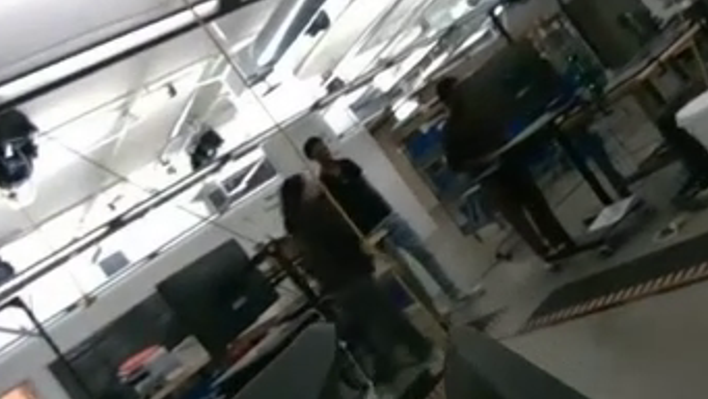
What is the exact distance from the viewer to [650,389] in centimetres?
260.9

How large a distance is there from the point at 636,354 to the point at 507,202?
194.5 centimetres

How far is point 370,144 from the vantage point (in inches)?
220.92

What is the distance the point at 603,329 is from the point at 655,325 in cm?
34.7

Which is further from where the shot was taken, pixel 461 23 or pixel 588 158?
pixel 461 23

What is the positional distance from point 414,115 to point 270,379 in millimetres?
5608

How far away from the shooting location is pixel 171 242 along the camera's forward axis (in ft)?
17.233

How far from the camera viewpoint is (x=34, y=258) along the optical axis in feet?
16.563

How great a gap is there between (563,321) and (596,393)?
98.0 cm

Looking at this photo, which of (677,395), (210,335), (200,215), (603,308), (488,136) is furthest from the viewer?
(200,215)

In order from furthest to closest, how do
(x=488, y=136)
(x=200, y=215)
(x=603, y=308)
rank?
(x=200, y=215) > (x=488, y=136) > (x=603, y=308)

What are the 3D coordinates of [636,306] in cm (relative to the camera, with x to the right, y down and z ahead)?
(140.6, 53.6, 337.3)

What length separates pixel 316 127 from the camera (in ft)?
18.303

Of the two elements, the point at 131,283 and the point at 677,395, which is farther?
the point at 131,283

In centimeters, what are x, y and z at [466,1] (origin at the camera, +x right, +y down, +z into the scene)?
(88.6, -157.5, 547.5)

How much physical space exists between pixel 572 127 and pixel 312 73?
2096 mm

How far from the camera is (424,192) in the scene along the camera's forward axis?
5575 mm

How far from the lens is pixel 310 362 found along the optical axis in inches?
3.47

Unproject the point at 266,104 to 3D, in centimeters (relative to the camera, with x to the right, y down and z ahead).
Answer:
(-71.3, -76.1, 549.0)

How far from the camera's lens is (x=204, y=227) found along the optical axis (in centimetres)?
534.5

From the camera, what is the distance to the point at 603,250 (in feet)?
14.610

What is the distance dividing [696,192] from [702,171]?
5.47 inches

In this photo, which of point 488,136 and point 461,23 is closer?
point 488,136
